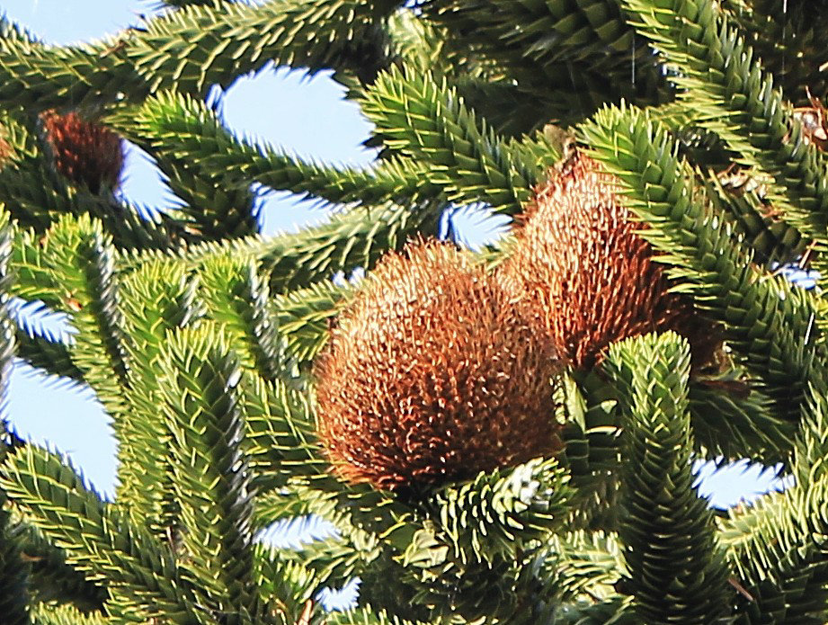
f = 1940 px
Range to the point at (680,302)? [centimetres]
Close to 126.3 centimetres.
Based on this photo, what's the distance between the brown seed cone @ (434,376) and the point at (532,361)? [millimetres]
About 66 millimetres, straight-line.
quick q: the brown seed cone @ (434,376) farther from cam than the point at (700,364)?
no
